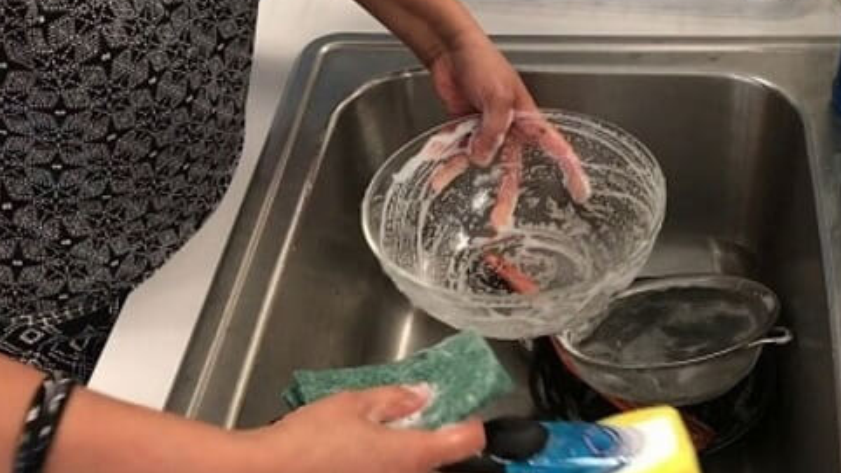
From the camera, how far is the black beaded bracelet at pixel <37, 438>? The camera is 0.977 metres from the black beaded bracelet at pixel <37, 438>.
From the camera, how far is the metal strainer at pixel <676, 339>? The camera is 1.311 metres from the metal strainer at pixel <676, 339>.
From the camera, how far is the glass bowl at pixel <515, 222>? The camera is 1.368 metres from the glass bowl at pixel <515, 222>.
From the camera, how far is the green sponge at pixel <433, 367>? The camera is 1.228 metres from the green sponge at pixel <433, 367>.
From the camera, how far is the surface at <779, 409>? The camera is 1.301 metres from the surface at <779, 409>.
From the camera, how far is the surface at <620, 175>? The camera is 1.343 metres from the surface at <620, 175>.
